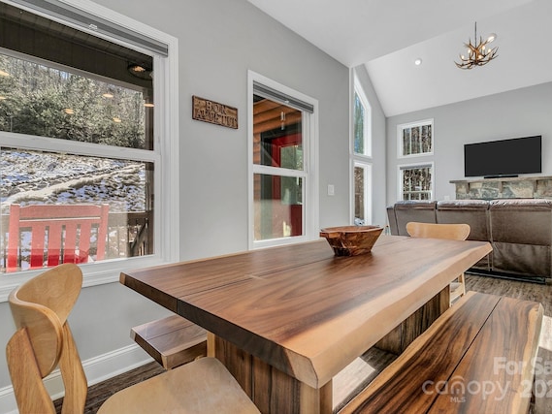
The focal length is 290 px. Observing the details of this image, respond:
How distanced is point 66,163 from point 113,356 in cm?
114

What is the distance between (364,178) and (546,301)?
4476 mm

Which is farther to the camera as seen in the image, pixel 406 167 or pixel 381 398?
pixel 406 167

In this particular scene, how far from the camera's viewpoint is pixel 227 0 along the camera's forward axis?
2.33m

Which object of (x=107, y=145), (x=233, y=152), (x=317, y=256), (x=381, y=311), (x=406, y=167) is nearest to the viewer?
(x=381, y=311)

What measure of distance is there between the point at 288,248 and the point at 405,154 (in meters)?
7.14

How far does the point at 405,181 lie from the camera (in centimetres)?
762

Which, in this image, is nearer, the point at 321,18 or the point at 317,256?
the point at 317,256

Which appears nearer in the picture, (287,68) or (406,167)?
(287,68)

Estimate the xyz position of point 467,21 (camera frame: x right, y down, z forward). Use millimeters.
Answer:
(1785, -1729, 2707)

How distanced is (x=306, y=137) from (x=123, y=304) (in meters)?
2.35

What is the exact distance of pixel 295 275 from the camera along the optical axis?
92cm

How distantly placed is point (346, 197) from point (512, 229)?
1856mm

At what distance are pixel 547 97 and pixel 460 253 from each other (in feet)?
22.1

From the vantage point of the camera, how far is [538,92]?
18.8ft

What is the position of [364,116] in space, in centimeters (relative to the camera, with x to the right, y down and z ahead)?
(209, -213, 691)

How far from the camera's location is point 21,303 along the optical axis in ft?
1.71

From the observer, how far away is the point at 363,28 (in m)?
2.81

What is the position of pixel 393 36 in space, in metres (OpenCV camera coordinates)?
(1.18, -1.71, 2.92)

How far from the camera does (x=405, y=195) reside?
25.0ft

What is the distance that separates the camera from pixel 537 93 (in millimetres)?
5735

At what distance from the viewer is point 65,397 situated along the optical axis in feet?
2.21

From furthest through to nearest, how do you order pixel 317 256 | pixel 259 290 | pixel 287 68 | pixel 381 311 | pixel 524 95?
pixel 524 95, pixel 287 68, pixel 317 256, pixel 259 290, pixel 381 311
